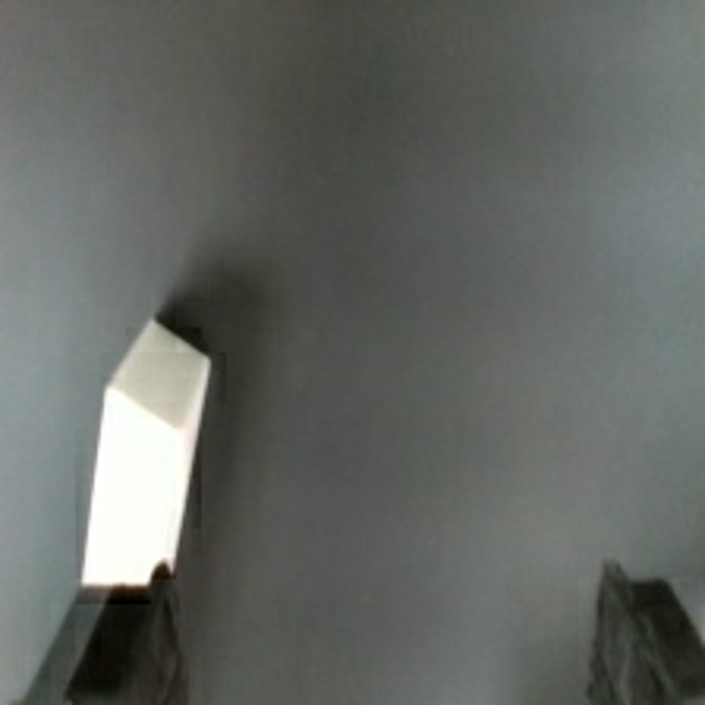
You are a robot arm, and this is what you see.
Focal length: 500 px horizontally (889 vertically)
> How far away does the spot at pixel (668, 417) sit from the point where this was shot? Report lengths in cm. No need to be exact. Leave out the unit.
17
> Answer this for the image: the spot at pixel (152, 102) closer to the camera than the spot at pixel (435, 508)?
yes
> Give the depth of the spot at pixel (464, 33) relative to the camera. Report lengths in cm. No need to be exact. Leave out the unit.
14
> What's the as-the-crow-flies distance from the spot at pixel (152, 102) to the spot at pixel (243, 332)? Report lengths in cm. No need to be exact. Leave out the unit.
5
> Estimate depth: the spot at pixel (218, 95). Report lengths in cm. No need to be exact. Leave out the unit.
15
